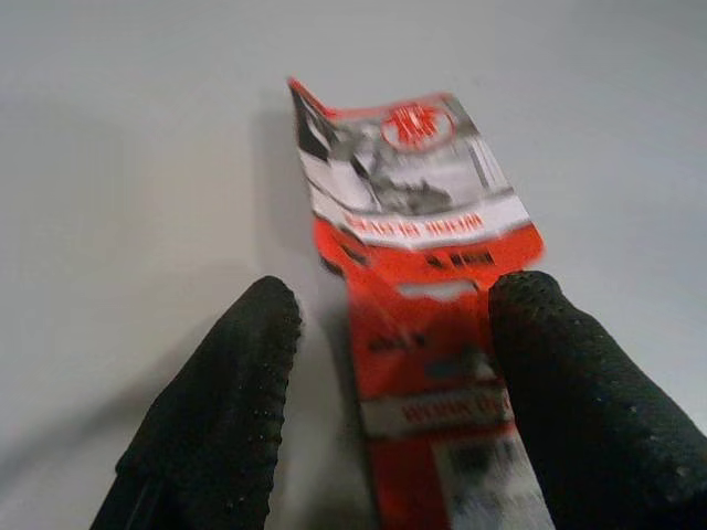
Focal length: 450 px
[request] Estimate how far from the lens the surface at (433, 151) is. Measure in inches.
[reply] 6.0
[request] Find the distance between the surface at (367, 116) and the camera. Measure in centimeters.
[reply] 16.2
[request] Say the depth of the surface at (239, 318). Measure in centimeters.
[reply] 8.0
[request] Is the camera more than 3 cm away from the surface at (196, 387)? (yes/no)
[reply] yes
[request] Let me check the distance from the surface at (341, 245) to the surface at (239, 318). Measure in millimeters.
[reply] 49
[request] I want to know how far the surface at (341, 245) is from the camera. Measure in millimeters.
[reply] 124
